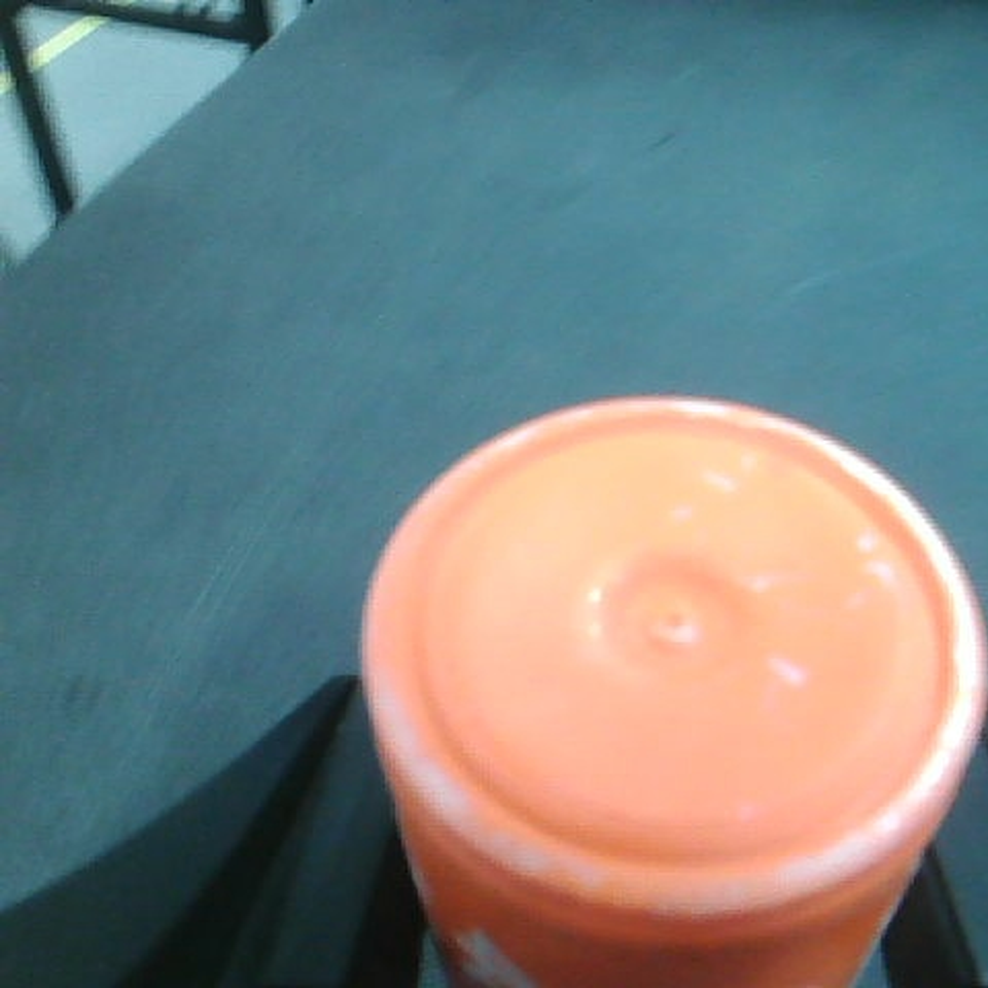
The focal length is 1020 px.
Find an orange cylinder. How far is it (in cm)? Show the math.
Pixel: (674, 653)
Edges: (367, 692), (986, 692)
Apparent size = 986 - 367 = 619 px
Physical size ≈ 4.7 cm
Distance = focal length × physical size / apparent size = 1020 × 4.7 / 619 = 7.7 cm
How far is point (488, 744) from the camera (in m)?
0.07
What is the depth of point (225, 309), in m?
0.35
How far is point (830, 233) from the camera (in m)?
0.40
